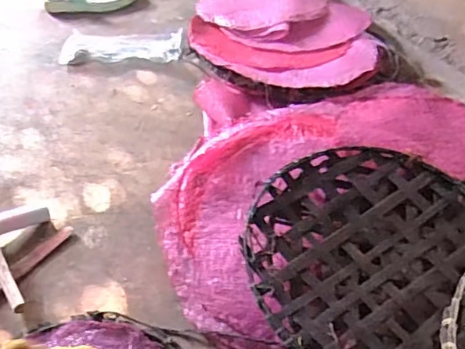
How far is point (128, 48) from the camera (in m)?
1.111
